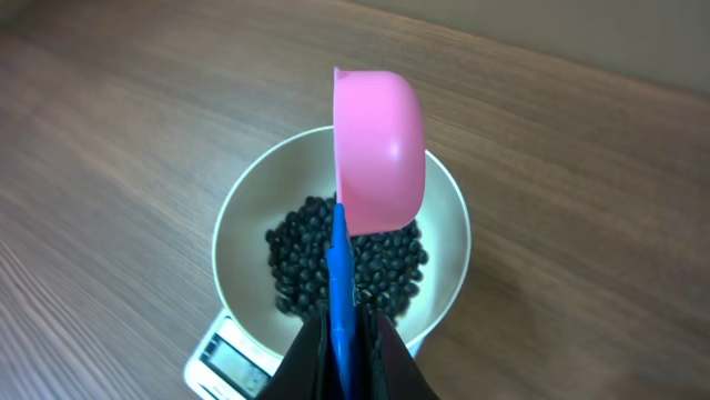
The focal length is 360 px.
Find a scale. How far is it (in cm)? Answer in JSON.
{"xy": [230, 368], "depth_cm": 28.4}
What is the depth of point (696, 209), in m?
0.302
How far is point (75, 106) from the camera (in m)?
0.486
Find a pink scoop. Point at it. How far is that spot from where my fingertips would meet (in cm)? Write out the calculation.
Where the fingertips would meet: at (350, 331), depth ≈ 9.5 cm
Pink scoop: at (378, 129), depth ≈ 12.7 cm
Ahead = object depth - fingertip depth = 12.7 - 9.5 = 3.2 cm
Right of the fingertips ≈ 1.0 cm
Down from the fingertips ≈ -5.9 cm
Total distance = √(ahead² + right² + down²) = √(3.2² + 1.0² + (-5.9)²) = 6.8 cm
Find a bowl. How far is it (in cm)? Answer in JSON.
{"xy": [290, 173], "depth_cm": 28.8}
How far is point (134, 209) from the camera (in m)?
0.392
